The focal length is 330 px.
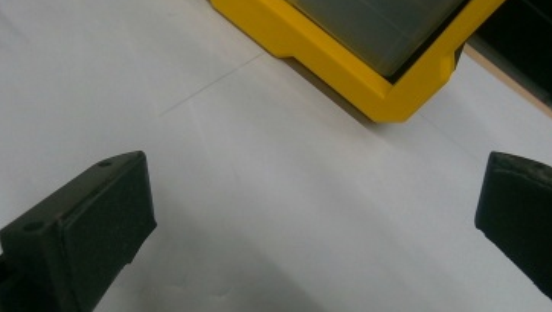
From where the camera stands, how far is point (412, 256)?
15.0 cm

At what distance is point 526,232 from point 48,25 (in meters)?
0.184

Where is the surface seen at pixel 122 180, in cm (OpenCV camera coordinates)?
(-3.4, 0.5, 7.5)

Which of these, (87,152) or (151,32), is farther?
(151,32)

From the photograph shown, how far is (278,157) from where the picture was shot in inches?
5.95

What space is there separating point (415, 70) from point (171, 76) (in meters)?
0.113

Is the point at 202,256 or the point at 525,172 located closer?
the point at 525,172

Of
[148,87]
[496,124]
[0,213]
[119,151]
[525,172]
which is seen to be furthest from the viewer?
[496,124]

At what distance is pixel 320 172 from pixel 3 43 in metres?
0.138

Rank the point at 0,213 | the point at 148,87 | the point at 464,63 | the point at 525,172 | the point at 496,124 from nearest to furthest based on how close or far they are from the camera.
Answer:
the point at 525,172, the point at 0,213, the point at 148,87, the point at 496,124, the point at 464,63

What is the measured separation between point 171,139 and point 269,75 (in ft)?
0.230

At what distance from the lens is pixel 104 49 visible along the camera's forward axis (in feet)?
0.479

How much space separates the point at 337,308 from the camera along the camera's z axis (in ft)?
0.402

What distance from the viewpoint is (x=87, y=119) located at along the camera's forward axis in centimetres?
12.5

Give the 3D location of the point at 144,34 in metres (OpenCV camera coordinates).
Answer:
(-0.063, -0.059, 0.161)

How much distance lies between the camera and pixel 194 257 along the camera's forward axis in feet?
0.370

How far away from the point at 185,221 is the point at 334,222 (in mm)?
63

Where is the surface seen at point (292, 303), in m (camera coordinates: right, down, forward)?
(0.006, 0.052, 0.117)

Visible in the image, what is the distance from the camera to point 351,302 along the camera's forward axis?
0.126m

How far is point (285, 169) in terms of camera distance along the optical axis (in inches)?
5.86

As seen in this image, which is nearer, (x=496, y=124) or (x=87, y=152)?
(x=87, y=152)

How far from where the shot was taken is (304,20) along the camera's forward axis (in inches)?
6.93

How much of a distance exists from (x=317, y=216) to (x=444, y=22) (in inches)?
4.08
